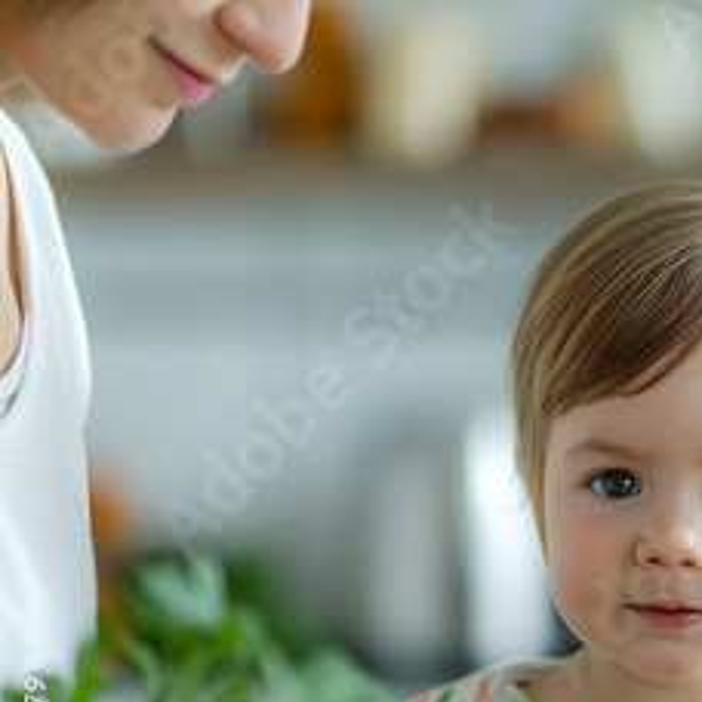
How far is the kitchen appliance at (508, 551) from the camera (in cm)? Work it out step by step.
Edges: (495, 406), (514, 659)
True size ~ 25.2 cm
Apparent size = sqrt((514 - 495)**2 + (659 - 406)**2) = 254 px
Focal length ~ 4990 px
Depth = focal length * true size / apparent size = 4990 * 25.2 / 254 = 495.1 cm
